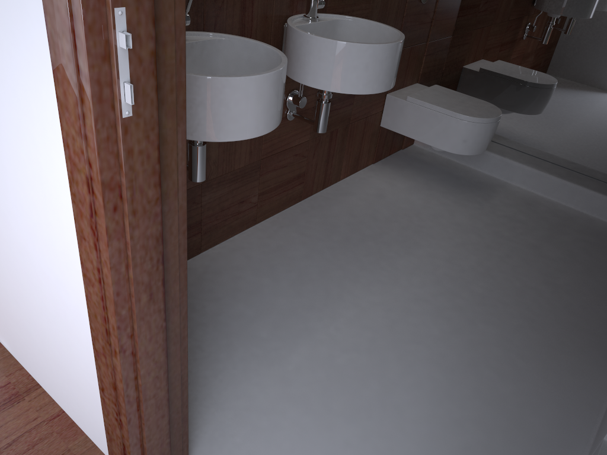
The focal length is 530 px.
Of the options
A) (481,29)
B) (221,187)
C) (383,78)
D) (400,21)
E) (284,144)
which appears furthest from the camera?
(481,29)

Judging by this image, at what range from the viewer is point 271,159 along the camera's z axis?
218 centimetres

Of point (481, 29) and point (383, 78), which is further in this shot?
point (481, 29)

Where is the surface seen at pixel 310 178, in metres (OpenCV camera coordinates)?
(0.03, -0.23, 2.49)

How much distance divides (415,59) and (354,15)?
0.71 metres

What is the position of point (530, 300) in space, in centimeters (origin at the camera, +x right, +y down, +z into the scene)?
(90, 29, 208)

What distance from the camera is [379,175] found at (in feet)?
9.36

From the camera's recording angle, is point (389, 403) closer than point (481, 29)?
Yes

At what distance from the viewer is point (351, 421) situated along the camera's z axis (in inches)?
59.5

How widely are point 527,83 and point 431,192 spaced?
0.82 metres

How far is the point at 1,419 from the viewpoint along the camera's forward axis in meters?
1.39

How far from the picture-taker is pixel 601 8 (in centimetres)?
252

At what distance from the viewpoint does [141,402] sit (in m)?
1.00

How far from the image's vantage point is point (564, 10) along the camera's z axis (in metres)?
2.62

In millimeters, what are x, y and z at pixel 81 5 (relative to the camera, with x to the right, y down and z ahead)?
(-252, -252, 596)

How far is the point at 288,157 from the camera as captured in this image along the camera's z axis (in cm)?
227

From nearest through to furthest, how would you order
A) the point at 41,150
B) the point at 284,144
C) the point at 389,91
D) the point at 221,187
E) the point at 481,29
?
the point at 41,150
the point at 221,187
the point at 284,144
the point at 389,91
the point at 481,29

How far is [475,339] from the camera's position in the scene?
1.86 metres

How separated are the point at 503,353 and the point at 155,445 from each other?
123cm

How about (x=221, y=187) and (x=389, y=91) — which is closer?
(x=221, y=187)

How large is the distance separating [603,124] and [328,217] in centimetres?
153

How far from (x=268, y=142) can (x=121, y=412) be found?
4.36ft

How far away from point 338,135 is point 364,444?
1.49 metres
